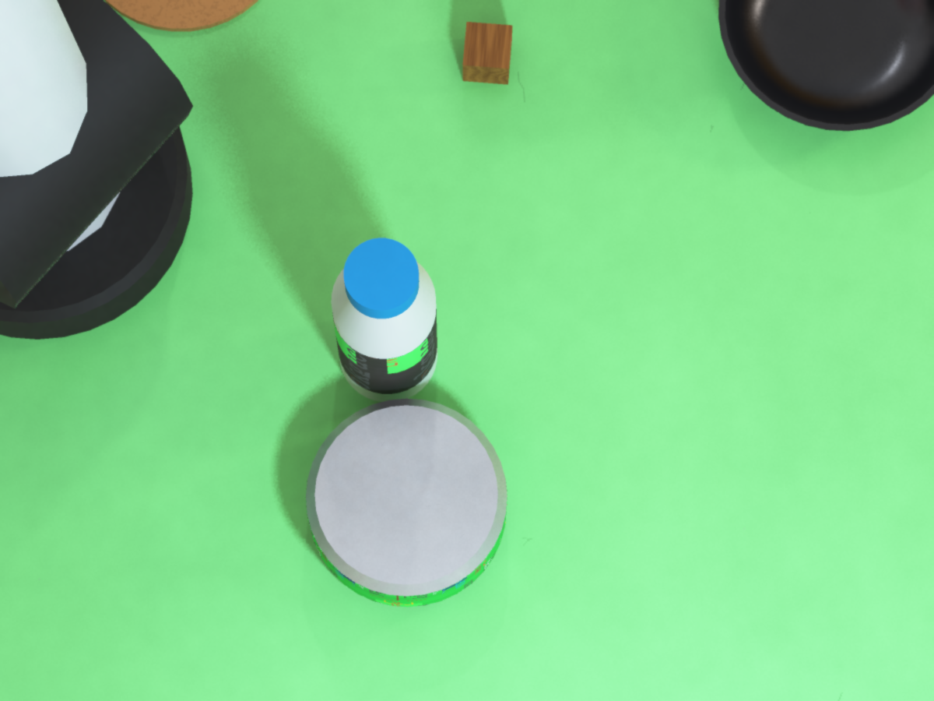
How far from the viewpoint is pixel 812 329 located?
51.72 inches

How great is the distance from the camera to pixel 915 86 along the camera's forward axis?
4.359ft

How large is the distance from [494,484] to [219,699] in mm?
149

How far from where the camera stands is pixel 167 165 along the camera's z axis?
4.251ft

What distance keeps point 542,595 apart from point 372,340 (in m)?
0.146

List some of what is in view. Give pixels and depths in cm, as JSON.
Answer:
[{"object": "bottle", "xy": [385, 321], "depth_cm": 120.3}, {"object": "can", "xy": [406, 502], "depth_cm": 125.7}]

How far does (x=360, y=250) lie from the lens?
1192 millimetres

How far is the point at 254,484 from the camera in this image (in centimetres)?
129.5

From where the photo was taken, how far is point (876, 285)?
4.327ft

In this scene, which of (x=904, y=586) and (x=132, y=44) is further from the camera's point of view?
(x=904, y=586)

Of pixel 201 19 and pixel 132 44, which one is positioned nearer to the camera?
pixel 132 44

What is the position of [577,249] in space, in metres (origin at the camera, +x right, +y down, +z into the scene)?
(0.049, -0.045, 1.323)

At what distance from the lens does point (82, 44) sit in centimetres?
119.6

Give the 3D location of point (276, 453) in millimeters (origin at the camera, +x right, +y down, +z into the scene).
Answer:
(-83, 45, 1299)

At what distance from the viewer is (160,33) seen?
4.425 ft

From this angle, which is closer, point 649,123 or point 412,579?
point 412,579

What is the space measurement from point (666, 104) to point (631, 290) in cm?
8.8

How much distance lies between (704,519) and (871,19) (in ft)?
0.793
